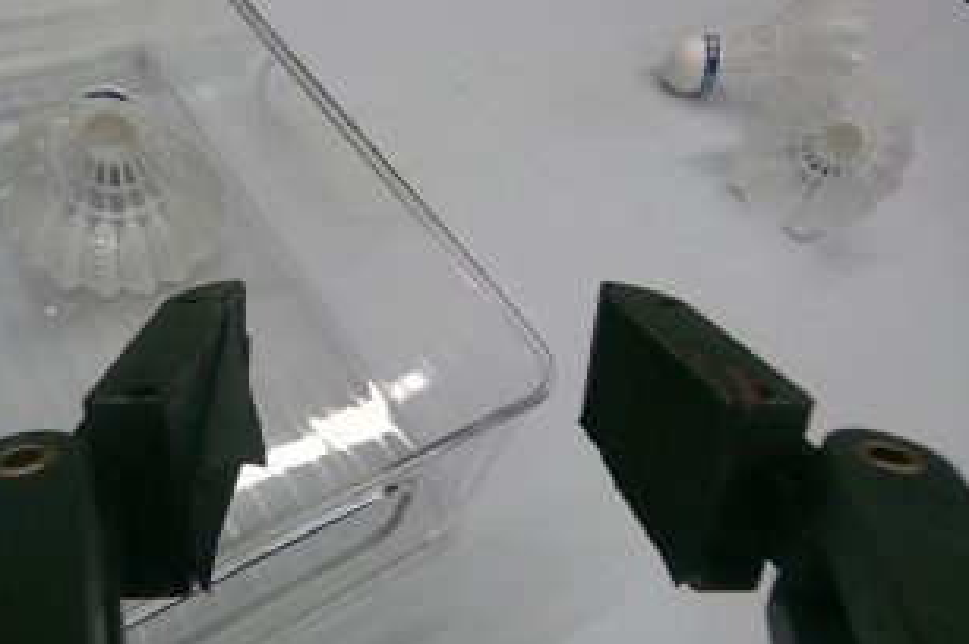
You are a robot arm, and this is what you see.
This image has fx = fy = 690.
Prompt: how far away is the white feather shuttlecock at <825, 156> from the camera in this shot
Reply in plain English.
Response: About 28.8 cm.

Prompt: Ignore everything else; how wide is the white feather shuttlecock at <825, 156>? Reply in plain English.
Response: Around 6.1 cm across.

